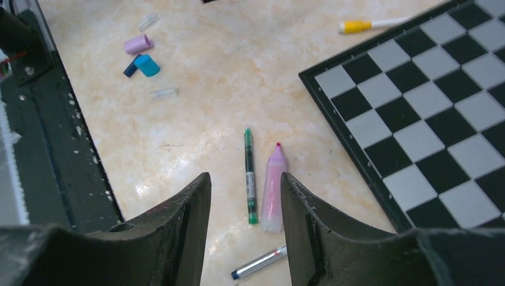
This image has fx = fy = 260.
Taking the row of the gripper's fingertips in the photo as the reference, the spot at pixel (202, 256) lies below it.
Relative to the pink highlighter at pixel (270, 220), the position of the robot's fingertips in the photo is higher.
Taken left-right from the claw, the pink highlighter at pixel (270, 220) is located 23 millimetres to the right.
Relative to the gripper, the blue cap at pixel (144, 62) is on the left.
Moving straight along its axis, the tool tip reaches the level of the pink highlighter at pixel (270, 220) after 36 millimetres.
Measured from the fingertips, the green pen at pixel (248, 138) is 177 millimetres away.
